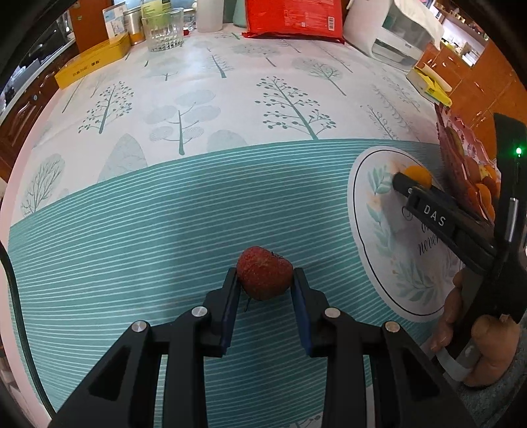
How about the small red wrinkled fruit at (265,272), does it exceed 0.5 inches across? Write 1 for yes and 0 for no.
1
